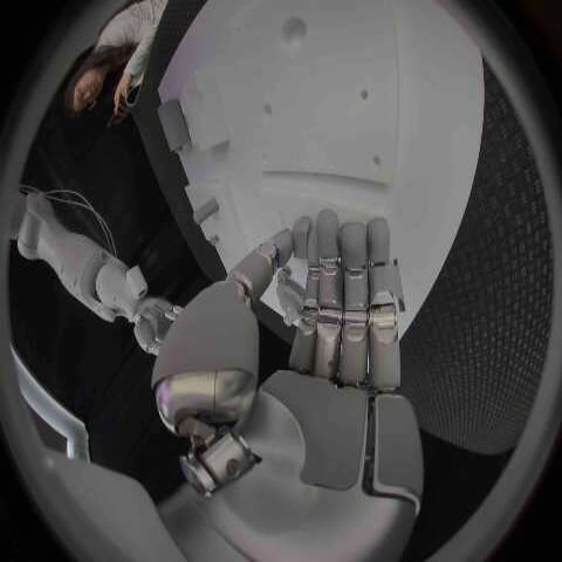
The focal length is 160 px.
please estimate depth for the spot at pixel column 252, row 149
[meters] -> about 0.127 meters
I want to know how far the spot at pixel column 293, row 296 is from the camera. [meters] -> about 0.211 meters
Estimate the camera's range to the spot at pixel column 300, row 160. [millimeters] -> about 101 millimeters
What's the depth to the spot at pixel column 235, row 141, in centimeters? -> about 13.2 centimeters
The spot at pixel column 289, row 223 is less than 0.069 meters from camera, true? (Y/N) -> N
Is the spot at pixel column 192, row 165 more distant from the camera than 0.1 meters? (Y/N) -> Y
